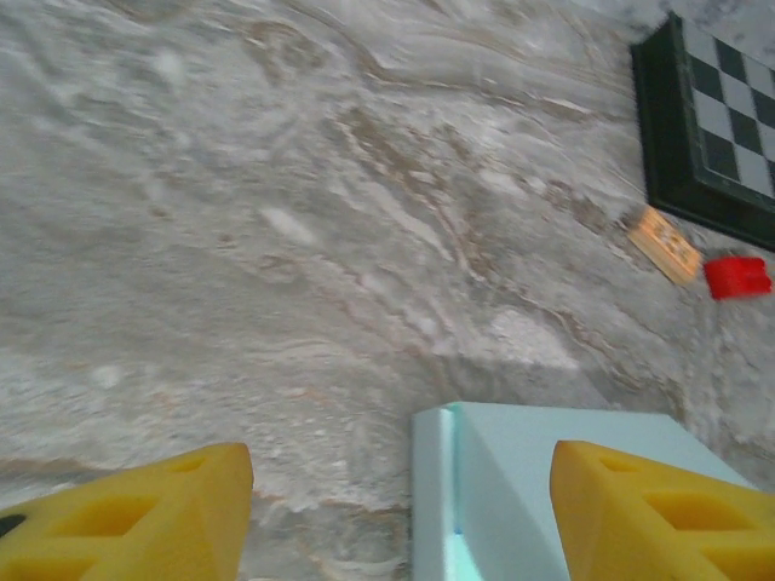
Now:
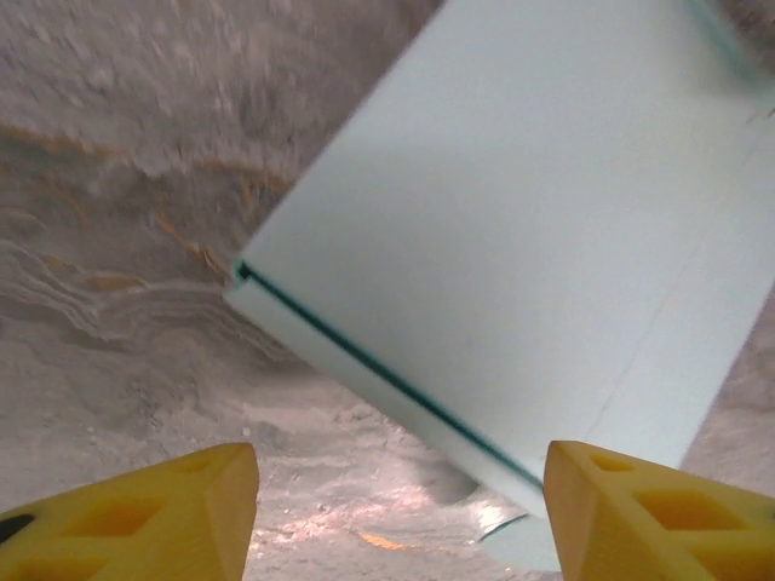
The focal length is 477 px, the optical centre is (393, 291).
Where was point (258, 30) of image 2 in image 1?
[361, 417]
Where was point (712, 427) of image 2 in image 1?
out of view
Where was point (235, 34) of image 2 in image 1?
[349, 420]
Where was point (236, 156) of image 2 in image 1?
[343, 497]
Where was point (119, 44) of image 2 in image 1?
[288, 431]
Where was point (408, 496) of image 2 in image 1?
out of view
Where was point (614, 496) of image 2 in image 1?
on the gripper
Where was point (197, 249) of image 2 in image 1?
[316, 560]
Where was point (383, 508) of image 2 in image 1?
out of view
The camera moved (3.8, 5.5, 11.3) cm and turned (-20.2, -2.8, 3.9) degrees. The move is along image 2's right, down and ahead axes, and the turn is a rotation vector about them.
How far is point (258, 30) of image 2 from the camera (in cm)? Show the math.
In image 1: (361, 417)
Lens distortion: small
With the camera's turn undone = (361, 417) rotated by (20.2, 2.8, -3.9) degrees = (388, 247)
Shift in y = 247 - 30 = 217 px
Pixels from centre = 247 - 291 = -44 px
Depth = (focal length * move down - pixels from centre * move ahead) / shift = (477 * 5.5 - (-44) * 11.3) / 217 = (2623.5 - (-497.2)) / 217 = 3120.7 / 217 = 14.4 cm
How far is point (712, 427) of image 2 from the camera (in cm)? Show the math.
In image 1: out of view, so can't triangulate
Depth by eye: about 20.5 cm
